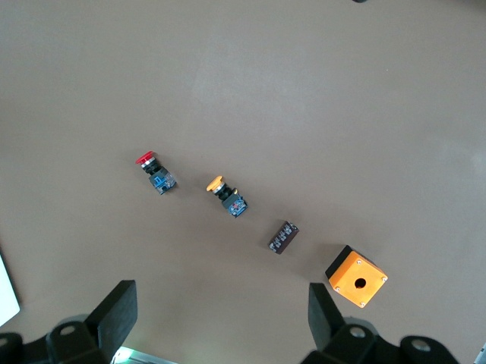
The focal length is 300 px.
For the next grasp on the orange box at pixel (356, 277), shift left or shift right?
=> right
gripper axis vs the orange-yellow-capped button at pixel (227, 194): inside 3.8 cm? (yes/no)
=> yes
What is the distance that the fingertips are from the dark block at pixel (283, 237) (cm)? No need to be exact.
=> 41 cm
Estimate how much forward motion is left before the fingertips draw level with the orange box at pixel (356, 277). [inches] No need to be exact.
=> 14 in
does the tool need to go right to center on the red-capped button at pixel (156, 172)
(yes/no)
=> no
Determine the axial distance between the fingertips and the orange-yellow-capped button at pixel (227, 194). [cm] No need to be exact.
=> 39 cm
